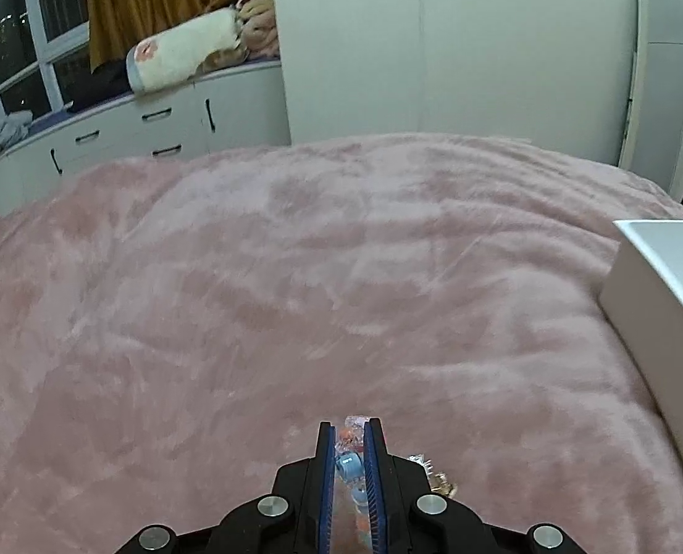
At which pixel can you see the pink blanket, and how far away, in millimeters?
(215,296), 340 millimeters

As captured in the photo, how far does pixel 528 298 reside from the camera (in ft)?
1.070

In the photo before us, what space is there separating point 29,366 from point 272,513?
1.147ft

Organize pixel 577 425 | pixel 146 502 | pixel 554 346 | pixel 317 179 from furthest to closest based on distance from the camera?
pixel 317 179
pixel 554 346
pixel 577 425
pixel 146 502

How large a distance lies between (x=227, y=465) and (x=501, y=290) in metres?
0.278

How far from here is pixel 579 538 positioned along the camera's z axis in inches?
6.60

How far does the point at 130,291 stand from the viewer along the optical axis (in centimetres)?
34.3

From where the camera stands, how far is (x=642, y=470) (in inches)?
7.41

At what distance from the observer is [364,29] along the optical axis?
87.7cm

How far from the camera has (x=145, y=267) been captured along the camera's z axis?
0.369 m

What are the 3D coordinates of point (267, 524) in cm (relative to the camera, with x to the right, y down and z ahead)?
(-1.6, 5.0, 6.5)

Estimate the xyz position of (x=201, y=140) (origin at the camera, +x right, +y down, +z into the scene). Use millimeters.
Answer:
(-546, -557, 1373)

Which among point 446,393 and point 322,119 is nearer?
point 446,393

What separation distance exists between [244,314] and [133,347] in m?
0.104

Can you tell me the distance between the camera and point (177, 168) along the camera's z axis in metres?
0.573

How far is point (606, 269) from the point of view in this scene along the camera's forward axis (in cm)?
34.3

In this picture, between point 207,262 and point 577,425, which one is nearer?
point 577,425

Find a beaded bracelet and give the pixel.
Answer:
(348, 464)

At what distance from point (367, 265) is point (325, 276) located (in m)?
0.042
